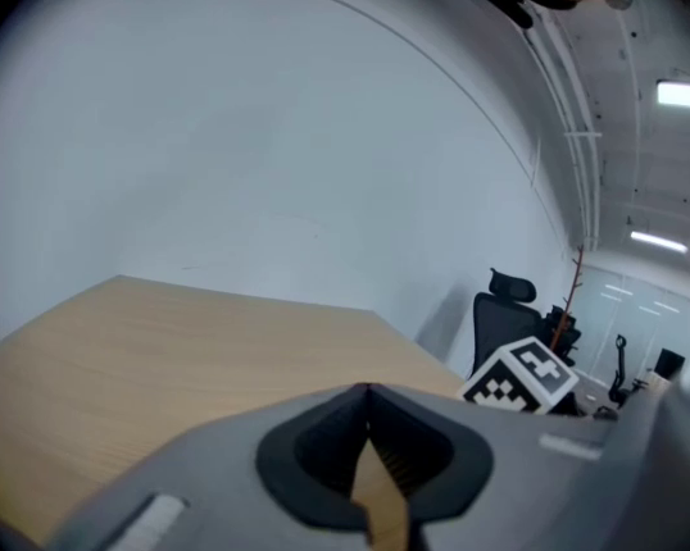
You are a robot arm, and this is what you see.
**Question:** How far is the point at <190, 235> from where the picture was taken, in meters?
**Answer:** ~0.507 metres

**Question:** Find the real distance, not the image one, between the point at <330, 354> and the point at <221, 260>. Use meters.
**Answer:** ~0.448 metres

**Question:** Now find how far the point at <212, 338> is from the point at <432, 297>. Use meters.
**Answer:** ~0.959 metres

